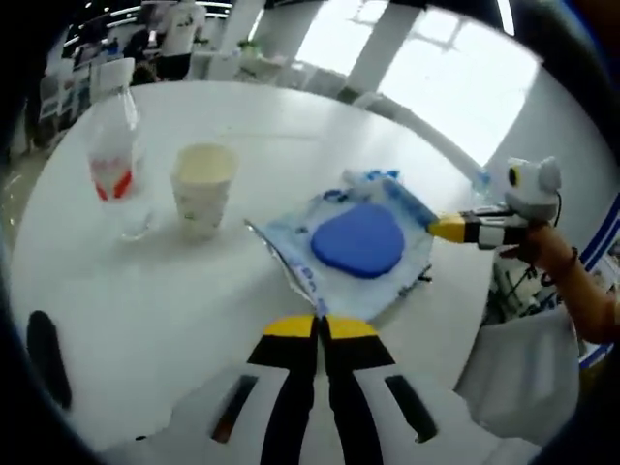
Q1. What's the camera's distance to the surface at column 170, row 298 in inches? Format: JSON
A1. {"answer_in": 5.5}

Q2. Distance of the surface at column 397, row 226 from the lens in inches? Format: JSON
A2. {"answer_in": 8.6}

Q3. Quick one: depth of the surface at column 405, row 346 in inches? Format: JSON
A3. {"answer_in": 7.7}

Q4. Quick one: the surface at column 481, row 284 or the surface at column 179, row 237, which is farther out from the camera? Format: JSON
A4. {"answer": "surface at column 481, row 284"}

